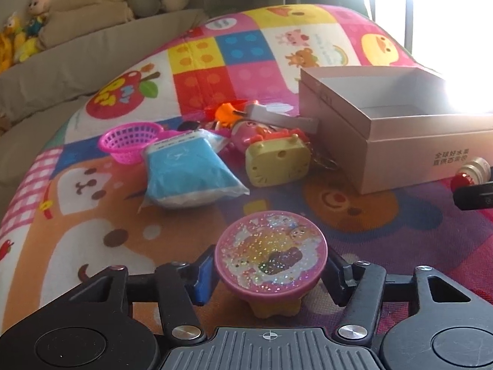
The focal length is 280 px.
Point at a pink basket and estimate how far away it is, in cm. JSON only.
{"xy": [136, 132], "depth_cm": 33.8}
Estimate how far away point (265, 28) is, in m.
0.55
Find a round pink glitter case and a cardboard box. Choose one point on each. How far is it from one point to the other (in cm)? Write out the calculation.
Round pink glitter case: pixel (271, 255), depth ≈ 12.6 cm
Cardboard box: pixel (390, 126), depth ≈ 20.5 cm
Offset in the image plane ≈ 12.3 cm
Depth offset = 20.5 − 12.6 = 7.9 cm
Distance = √(offset in the image plane² + depth offset²) = √(12.3² + 7.9²) = 14.6 cm
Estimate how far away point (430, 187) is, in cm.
23.9
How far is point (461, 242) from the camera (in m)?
0.18
